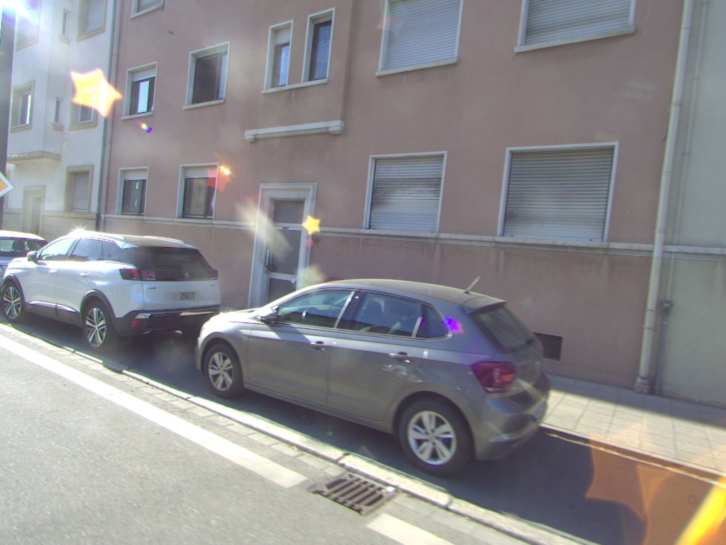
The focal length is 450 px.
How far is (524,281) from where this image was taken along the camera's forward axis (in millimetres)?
7488

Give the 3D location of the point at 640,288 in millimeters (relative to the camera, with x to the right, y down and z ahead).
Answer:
(4075, 231, 6579)

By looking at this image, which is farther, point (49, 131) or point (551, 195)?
point (49, 131)

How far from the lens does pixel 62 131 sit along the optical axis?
16.9 m

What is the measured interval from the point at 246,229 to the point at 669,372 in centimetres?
910

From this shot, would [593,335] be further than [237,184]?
No

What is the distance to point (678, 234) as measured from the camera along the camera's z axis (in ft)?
20.8

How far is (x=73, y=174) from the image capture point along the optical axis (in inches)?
643

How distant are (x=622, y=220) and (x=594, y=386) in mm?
2430

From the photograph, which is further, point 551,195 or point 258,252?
point 258,252

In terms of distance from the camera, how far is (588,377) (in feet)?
22.5

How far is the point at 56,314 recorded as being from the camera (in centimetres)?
690

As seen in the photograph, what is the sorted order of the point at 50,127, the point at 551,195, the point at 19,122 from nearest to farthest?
the point at 551,195 → the point at 50,127 → the point at 19,122

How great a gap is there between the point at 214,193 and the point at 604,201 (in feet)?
29.9

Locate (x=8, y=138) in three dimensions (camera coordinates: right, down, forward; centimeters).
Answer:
(-1416, -513, 1802)

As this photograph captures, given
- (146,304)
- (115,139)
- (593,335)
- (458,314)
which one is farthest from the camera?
(115,139)

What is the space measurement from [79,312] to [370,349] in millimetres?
4942

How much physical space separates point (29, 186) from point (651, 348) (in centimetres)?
2188

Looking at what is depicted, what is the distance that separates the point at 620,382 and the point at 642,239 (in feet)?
6.74

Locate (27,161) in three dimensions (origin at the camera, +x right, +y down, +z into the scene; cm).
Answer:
(-1271, -404, 1708)

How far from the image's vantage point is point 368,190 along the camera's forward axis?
9.27 meters

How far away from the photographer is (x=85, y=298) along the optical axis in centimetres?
644

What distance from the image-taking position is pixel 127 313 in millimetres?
6058
